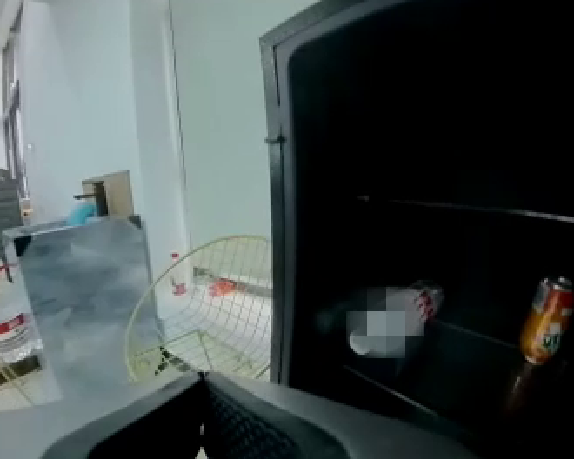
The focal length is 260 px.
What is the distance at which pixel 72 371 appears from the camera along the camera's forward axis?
26.55 inches

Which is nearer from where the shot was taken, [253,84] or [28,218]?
[253,84]

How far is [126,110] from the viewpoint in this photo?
0.900 m

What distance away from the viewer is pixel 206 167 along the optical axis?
103.8 centimetres

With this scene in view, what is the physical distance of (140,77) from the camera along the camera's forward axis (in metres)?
0.906

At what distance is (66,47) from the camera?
1.029 meters

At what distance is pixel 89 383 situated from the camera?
2.412 feet

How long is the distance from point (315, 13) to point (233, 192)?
83.7 centimetres

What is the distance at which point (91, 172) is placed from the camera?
42.33 inches

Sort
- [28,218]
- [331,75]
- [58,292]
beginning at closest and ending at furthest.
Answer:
[331,75], [58,292], [28,218]

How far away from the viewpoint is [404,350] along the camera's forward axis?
0.360 m

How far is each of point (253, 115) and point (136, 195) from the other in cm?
56.6

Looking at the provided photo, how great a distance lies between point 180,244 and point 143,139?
19.66 inches

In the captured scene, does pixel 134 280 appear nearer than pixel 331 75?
No

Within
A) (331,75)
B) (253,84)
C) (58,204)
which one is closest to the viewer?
(331,75)

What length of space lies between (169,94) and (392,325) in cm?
121.1

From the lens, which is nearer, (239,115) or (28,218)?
(239,115)

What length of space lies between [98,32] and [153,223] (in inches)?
39.99

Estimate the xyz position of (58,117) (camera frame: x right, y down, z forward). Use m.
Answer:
(-1.355, -0.749, 1.165)

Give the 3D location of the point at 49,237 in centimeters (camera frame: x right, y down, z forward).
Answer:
(-74.7, 1.5, 61.7)

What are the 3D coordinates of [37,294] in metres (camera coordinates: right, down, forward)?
(-0.786, 0.208, 0.580)

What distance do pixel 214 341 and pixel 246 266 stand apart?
1.060 ft

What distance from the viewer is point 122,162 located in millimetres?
958
